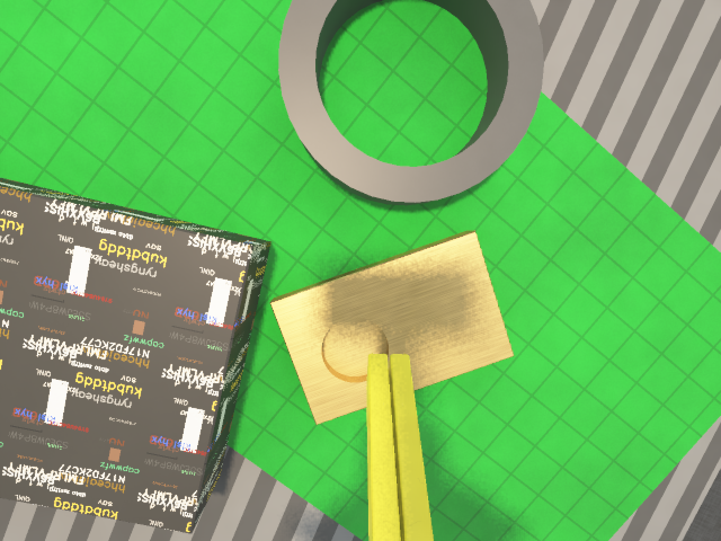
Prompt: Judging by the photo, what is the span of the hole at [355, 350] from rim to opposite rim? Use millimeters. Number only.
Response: 30

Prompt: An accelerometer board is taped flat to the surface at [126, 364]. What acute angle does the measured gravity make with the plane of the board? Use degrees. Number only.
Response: 90

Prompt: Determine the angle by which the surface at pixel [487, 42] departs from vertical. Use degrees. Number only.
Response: 0

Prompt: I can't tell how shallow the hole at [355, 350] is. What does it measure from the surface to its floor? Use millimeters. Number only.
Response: 8

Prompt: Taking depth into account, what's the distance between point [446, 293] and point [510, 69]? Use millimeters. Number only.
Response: 94

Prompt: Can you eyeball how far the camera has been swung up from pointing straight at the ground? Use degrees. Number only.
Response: 7

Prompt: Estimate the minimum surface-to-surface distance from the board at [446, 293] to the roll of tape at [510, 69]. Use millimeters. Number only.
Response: 18

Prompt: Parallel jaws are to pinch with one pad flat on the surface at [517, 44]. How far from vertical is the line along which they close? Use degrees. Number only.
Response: 0

